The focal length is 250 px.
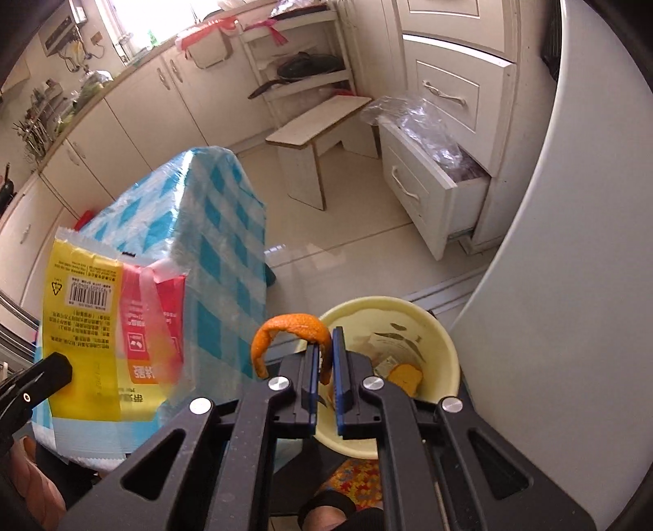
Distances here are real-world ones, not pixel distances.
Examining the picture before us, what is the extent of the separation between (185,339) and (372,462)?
40.7 centimetres

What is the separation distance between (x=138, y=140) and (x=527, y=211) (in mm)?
1517

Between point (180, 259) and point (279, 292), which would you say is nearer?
point (180, 259)

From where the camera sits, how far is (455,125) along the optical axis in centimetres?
38.6

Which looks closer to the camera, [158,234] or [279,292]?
[158,234]

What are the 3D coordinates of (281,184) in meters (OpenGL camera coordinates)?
(-0.181, 0.359, -0.953)

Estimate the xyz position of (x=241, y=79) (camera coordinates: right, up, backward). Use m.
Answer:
(-0.389, 0.890, -0.849)

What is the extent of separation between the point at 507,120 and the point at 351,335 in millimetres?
446

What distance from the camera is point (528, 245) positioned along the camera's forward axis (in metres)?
0.17

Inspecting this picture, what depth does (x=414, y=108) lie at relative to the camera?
0.44 m

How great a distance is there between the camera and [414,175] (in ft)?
1.61

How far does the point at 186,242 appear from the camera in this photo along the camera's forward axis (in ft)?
0.88

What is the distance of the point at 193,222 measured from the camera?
0.30 metres

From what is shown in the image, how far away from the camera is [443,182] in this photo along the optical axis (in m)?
0.39

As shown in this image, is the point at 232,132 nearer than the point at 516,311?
No

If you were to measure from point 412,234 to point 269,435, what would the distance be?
0.71 metres

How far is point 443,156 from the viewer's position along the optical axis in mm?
407

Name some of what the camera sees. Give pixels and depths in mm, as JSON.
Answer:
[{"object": "yellow bin", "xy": [441, 339], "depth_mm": 301}]
